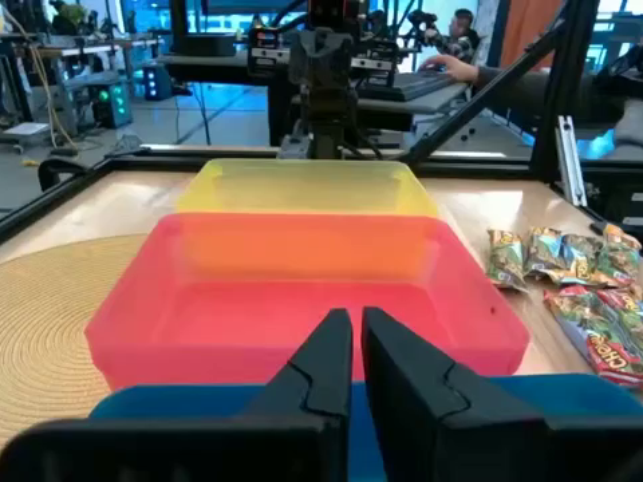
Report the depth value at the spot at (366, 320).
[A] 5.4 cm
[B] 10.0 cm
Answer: [B]
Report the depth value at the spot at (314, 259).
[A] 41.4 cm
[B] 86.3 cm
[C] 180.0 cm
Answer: [A]
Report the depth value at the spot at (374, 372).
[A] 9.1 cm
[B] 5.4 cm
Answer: [A]
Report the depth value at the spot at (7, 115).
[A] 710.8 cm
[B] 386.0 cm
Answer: [B]
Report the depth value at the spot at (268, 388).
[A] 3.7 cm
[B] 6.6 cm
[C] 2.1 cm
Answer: [B]
